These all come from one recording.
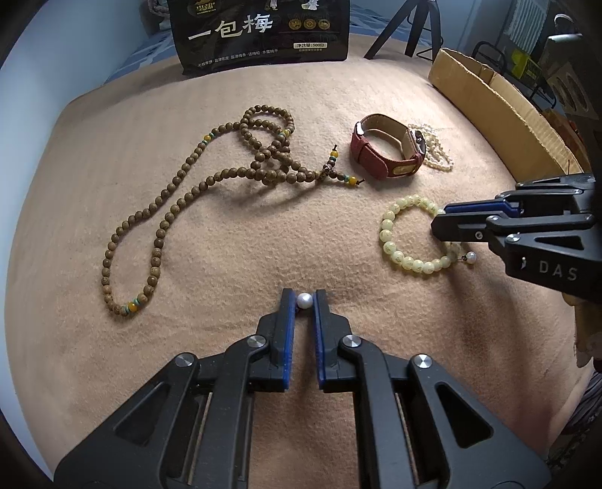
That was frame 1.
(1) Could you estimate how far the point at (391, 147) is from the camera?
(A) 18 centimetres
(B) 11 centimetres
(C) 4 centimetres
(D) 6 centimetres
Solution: (A) 18 centimetres
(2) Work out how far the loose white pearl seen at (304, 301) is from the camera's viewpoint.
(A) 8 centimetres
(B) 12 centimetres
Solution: (B) 12 centimetres
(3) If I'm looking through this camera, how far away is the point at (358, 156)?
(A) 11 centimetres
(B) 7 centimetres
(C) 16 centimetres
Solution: (C) 16 centimetres
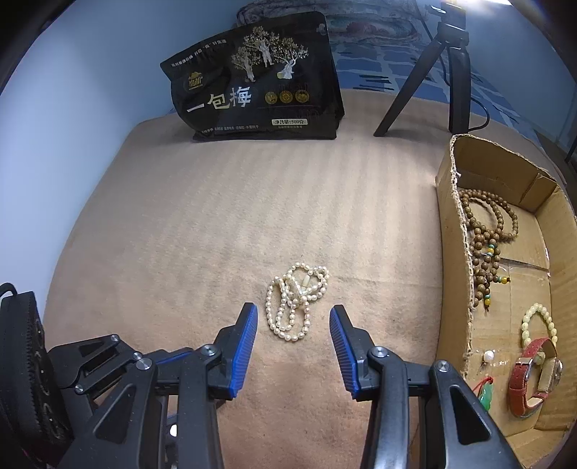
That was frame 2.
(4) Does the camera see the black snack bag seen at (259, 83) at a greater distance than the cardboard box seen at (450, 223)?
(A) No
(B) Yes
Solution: (B) Yes
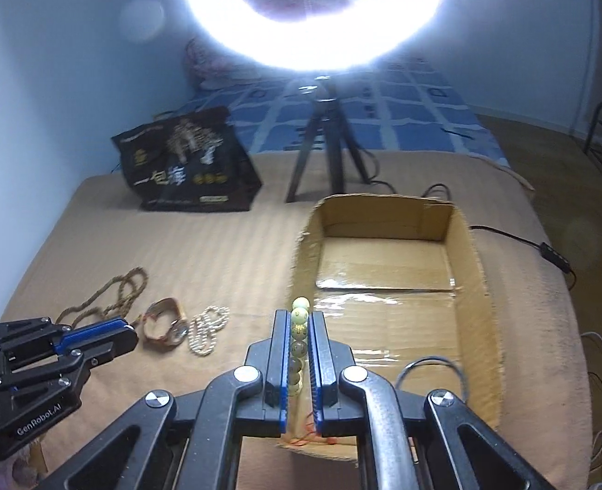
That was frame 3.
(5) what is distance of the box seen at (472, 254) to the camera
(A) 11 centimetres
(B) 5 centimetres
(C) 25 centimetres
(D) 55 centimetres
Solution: (C) 25 centimetres
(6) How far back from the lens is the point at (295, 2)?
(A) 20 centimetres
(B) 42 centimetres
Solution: (A) 20 centimetres
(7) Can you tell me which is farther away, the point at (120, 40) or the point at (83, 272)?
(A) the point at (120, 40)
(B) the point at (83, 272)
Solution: (A) the point at (120, 40)
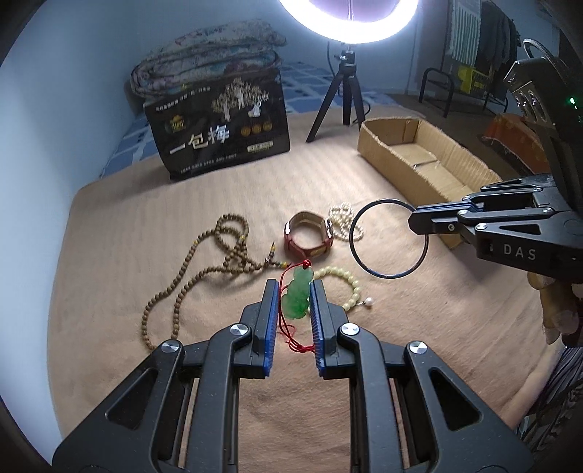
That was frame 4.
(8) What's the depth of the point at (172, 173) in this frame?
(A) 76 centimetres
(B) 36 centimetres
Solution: (B) 36 centimetres
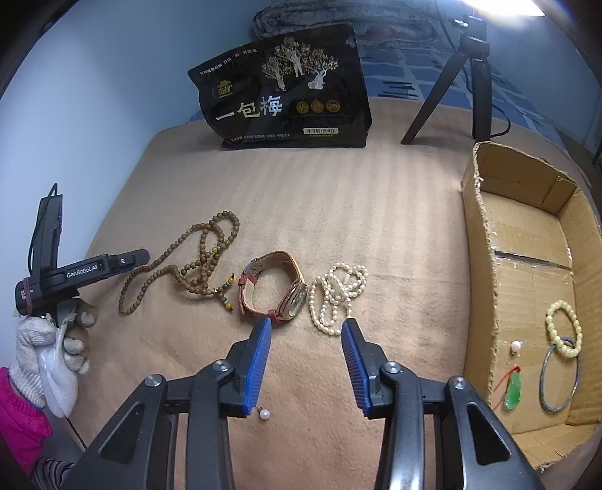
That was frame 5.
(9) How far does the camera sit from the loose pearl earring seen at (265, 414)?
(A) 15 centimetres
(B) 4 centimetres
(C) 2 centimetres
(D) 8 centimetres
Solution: (A) 15 centimetres
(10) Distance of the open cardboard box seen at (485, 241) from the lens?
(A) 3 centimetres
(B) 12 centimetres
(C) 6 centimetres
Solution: (B) 12 centimetres
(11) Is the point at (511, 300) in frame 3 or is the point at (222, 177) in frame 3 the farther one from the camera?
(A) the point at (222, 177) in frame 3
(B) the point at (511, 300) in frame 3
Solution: (A) the point at (222, 177) in frame 3
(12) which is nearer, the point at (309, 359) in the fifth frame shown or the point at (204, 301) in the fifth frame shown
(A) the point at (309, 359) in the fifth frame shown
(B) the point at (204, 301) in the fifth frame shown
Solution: (A) the point at (309, 359) in the fifth frame shown
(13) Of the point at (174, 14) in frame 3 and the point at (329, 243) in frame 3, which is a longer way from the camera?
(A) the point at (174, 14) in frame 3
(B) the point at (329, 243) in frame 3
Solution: (A) the point at (174, 14) in frame 3
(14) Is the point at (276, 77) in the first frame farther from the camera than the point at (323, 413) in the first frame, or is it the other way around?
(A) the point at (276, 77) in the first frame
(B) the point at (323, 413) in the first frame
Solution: (A) the point at (276, 77) in the first frame
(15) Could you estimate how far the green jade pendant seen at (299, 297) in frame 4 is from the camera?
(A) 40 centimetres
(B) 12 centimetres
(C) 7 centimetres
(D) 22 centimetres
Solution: (B) 12 centimetres
